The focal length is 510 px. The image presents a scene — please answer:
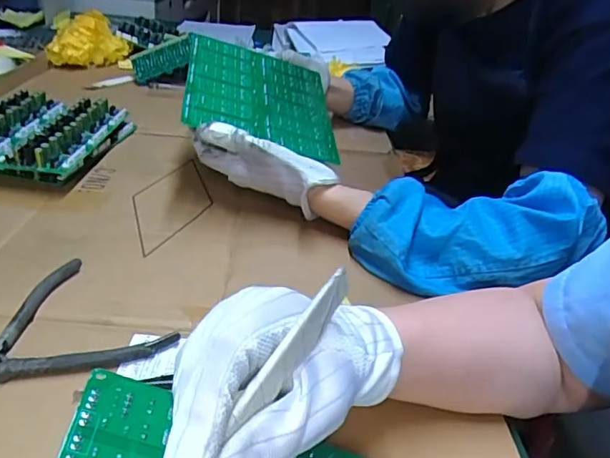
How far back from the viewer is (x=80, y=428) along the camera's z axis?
21.7cm

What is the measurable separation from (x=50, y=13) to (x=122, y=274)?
1.09 meters

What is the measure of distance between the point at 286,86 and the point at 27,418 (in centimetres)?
46.5

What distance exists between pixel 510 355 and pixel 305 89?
0.43 m

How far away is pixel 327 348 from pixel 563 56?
1.362 feet

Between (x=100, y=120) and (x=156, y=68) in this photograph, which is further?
(x=156, y=68)

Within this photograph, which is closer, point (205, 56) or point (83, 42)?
point (205, 56)

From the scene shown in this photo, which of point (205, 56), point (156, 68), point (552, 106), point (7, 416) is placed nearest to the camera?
point (7, 416)

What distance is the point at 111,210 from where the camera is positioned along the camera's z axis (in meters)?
0.53

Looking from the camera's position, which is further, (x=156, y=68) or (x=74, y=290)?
(x=156, y=68)

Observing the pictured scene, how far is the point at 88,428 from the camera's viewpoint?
0.22m

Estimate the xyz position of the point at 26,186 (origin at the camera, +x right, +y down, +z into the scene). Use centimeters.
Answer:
(-30.6, -4.7, 55.4)

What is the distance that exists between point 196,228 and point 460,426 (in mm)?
301

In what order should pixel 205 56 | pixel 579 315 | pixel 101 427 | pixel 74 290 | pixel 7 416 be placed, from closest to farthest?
1. pixel 101 427
2. pixel 7 416
3. pixel 579 315
4. pixel 74 290
5. pixel 205 56

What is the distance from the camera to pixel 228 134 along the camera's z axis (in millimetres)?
498

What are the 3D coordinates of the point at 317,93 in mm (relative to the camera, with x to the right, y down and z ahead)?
(15, -174, 660)

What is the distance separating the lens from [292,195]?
1.700ft

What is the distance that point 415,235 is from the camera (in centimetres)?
47.4

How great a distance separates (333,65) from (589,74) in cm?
64.7

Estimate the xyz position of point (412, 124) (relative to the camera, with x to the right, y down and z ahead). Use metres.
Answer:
(0.171, -0.166, 0.830)

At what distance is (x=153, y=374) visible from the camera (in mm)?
354

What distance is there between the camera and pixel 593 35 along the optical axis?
0.48 m

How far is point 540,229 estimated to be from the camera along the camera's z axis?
458 millimetres
